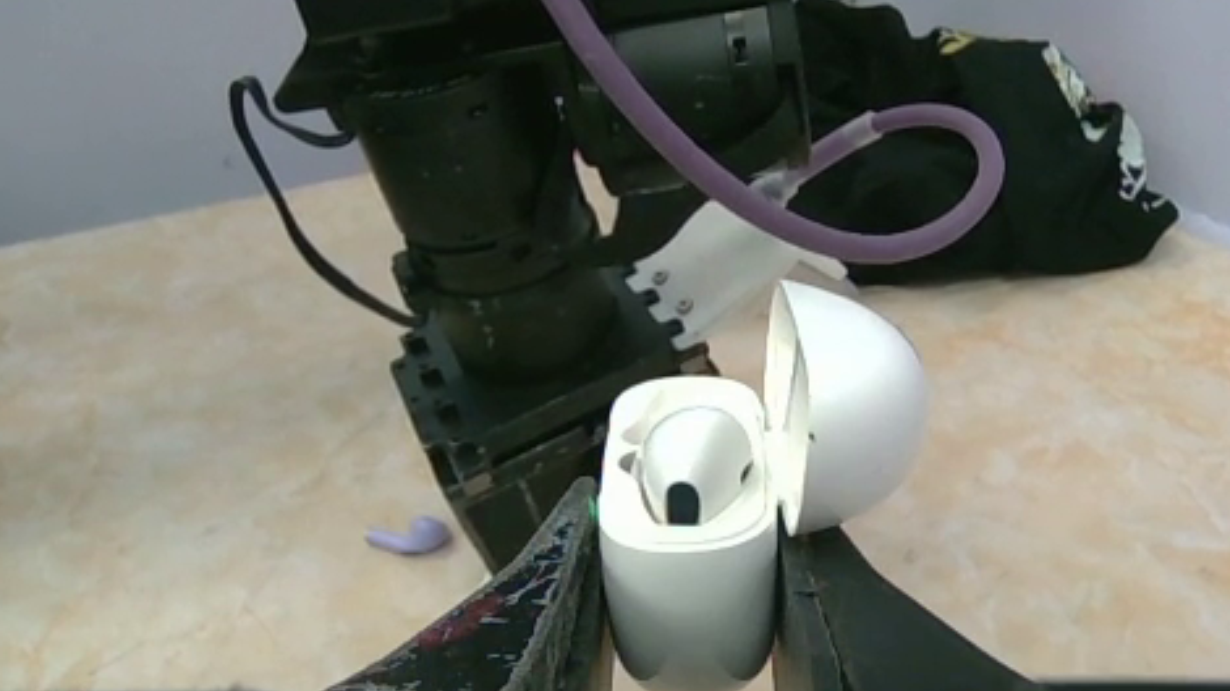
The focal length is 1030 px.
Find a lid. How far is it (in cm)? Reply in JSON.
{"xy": [843, 372], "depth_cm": 11.4}
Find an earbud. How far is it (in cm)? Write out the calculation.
Pixel: (692, 464)
Endpoints: (634, 467), (752, 467)
Span in pixels = 752 − 634 = 118 px
Physical span ≈ 1.4 cm
Depth = focal length × physical span / span in pixels = 1030 × 1.4 / 118 = 12.2 cm
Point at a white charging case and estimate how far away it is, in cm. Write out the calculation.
Pixel: (836, 425)
Endpoints: (616, 632), (859, 307)
Span in pixels = √((859 − 616)² + (632 − 307)²) = 406 px
Physical span ≈ 4.7 cm
Depth = focal length × physical span / span in pixels = 1030 × 4.7 / 406 = 11.9 cm
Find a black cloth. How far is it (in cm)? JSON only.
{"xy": [1076, 208], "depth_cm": 60.7}
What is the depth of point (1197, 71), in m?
0.670
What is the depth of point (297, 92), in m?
0.268
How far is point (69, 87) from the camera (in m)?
0.644
